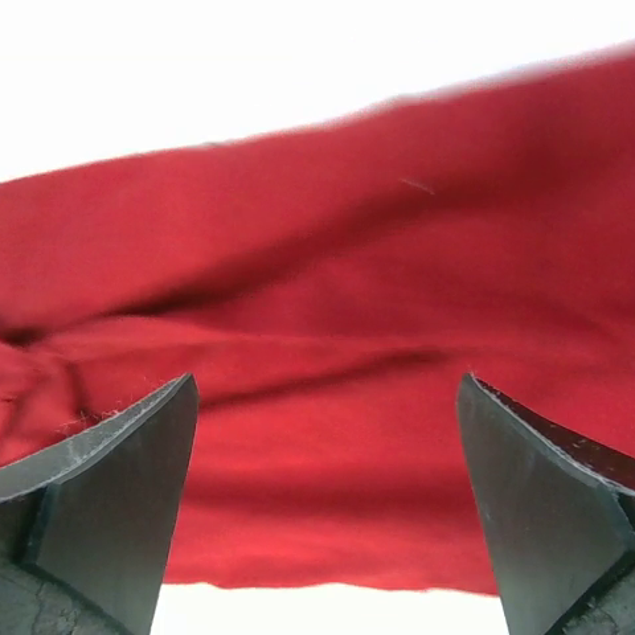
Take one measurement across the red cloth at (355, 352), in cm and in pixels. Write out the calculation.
Physical size ≈ 21.8 cm
Edges: (307, 130), (408, 590)
Size in pixels = √((408 - 307)² + (590 - 130)²) = 471 px
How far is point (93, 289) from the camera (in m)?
0.26
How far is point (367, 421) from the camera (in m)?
0.22
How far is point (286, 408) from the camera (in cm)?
23.4
